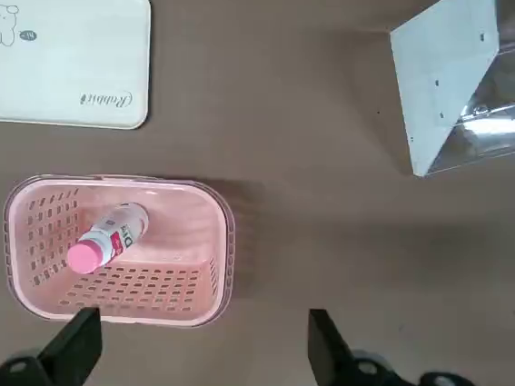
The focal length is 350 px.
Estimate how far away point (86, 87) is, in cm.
58.5
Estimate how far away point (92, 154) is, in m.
0.607
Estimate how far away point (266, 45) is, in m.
0.572
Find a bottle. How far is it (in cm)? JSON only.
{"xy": [124, 225], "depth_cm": 50.8}
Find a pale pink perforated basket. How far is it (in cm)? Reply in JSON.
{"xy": [173, 278], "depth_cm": 59.2}
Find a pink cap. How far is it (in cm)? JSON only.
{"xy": [84, 255], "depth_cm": 42.1}
